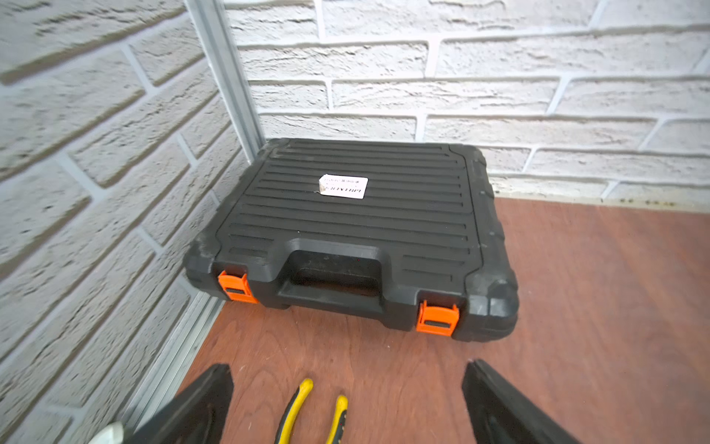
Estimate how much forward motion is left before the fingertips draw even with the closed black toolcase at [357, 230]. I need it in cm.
19.4

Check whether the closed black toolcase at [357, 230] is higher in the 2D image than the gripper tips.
yes

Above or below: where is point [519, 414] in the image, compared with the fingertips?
below

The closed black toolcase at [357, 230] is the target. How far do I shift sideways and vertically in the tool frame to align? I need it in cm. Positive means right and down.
(0.8, 4.6)

